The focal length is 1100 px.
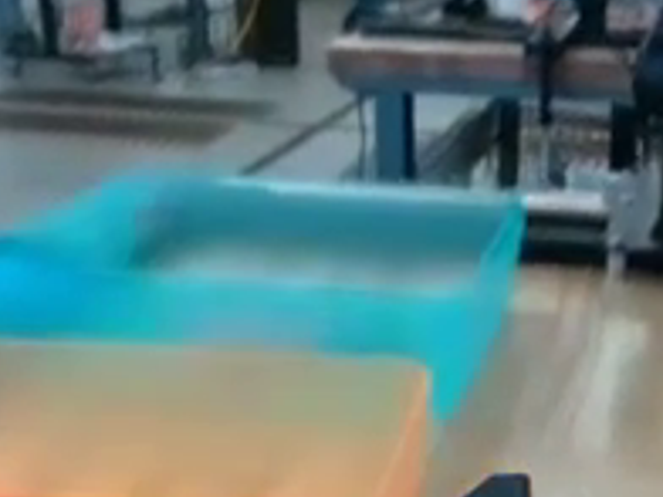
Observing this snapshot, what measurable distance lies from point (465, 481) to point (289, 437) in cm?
8.0

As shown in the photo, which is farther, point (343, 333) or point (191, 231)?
point (191, 231)

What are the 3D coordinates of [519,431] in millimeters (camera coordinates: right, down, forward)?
(89, 87, 519)

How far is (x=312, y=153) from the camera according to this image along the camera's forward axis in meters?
4.491

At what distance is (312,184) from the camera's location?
2.488 feet

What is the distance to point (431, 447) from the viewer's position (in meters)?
0.507

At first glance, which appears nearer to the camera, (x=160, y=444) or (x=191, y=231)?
(x=160, y=444)

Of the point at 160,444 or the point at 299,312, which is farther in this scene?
the point at 299,312

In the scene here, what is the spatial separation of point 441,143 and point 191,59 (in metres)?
3.899

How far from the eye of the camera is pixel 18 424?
488mm

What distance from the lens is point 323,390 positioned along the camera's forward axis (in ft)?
1.476

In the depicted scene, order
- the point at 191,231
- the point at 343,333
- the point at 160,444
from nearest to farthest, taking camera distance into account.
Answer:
the point at 160,444 → the point at 343,333 → the point at 191,231

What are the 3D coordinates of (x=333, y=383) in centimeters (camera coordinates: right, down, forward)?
(0.2, 5.4, 44.8)

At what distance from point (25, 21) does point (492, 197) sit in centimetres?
531.9

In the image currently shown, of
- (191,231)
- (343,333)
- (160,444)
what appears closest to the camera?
(160,444)

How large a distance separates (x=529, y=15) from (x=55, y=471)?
1.564 meters

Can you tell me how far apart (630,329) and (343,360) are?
0.250m

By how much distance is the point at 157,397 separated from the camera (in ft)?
1.546

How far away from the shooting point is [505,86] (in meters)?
1.843

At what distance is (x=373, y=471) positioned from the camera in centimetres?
45.1

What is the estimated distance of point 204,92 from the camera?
5.593 metres

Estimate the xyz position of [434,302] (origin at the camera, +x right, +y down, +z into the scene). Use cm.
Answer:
(5.0, 2.6, 52.7)

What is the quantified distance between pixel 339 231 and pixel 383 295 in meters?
0.218
